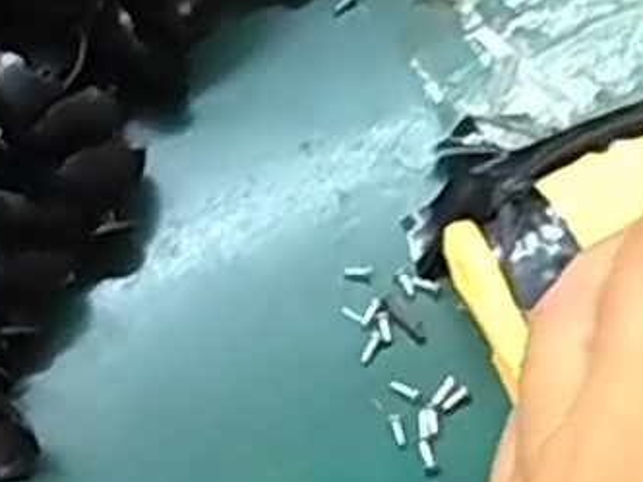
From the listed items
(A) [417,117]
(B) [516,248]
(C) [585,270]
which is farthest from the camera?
(A) [417,117]

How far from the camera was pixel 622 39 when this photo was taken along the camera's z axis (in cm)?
30.9

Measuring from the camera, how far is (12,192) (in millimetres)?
266

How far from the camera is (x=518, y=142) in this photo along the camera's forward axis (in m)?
0.298

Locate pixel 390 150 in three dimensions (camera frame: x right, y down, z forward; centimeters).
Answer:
(1.6, -2.1, 29.7)

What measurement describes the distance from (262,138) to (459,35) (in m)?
0.054

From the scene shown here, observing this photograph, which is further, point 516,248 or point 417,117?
point 417,117

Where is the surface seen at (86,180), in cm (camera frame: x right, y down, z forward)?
(-5.2, -1.3, 27.4)

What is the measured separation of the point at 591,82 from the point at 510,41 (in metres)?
0.022

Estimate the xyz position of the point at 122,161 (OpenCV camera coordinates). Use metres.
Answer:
(-0.045, -0.018, 0.282)

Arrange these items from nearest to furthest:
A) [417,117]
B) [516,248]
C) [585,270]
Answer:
[585,270]
[516,248]
[417,117]

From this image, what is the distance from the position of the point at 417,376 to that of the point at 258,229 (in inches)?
2.01

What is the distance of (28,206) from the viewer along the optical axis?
266 millimetres

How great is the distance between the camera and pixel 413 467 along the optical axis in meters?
0.265

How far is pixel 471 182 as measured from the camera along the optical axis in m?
0.287

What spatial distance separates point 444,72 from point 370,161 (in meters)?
0.030

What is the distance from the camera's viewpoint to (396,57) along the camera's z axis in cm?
30.7

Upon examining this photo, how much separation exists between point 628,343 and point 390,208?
9.1 cm

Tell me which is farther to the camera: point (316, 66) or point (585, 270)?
point (316, 66)

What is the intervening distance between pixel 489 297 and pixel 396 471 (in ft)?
0.135

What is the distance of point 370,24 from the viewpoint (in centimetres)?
31.2

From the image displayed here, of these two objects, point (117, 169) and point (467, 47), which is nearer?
point (117, 169)

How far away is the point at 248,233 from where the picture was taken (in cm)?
29.2
